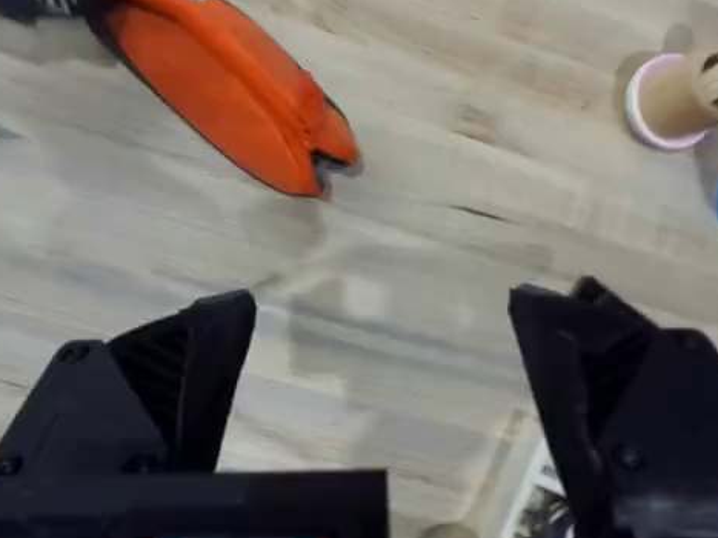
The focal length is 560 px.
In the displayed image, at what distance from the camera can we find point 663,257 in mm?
487

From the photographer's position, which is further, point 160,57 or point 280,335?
point 280,335

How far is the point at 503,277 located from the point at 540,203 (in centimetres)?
7.1

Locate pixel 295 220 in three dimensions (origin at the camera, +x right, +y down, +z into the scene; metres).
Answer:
(-0.050, -0.039, 0.455)

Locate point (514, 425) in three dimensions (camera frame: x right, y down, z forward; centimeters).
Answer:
(13.3, 13.4, 47.9)

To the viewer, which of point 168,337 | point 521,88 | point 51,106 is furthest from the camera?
point 521,88

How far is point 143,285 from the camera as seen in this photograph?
44.4 centimetres

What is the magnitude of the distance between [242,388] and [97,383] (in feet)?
1.085

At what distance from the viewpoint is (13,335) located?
1.428ft

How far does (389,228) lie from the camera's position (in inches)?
18.21

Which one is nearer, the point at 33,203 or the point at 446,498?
the point at 33,203

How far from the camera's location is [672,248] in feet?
1.601

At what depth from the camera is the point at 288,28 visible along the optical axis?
0.449 metres

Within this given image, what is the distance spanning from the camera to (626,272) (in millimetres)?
485

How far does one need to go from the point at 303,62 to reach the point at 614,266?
315 mm

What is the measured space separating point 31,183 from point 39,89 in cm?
7.1

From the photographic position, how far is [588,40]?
1.554 feet

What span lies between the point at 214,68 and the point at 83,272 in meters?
0.192

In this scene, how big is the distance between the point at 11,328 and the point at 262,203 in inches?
8.27

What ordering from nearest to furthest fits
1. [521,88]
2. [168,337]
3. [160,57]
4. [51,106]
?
[168,337] < [160,57] < [51,106] < [521,88]

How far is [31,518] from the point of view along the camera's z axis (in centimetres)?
9.8

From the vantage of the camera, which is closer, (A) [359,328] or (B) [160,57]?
(B) [160,57]

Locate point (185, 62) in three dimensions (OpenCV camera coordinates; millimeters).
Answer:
(-115, -137, 376)
